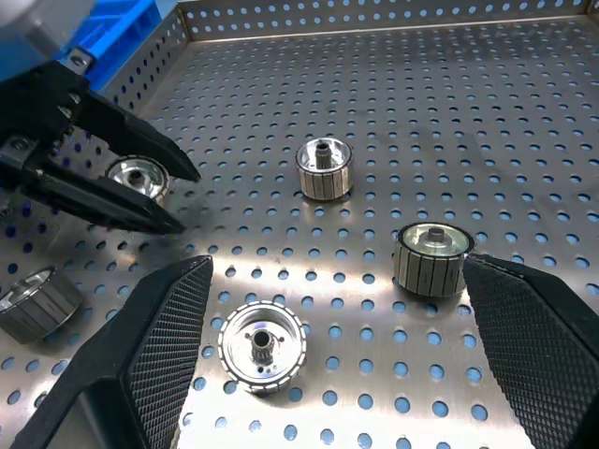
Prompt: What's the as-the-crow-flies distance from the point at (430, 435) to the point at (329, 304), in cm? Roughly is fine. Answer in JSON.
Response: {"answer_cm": 8}

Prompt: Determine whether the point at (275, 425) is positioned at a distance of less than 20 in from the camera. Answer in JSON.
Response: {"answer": true}

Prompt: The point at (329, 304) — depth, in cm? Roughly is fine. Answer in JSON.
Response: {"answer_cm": 21}

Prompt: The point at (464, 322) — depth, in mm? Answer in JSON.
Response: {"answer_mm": 192}

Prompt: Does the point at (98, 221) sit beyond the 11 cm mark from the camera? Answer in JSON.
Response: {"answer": true}

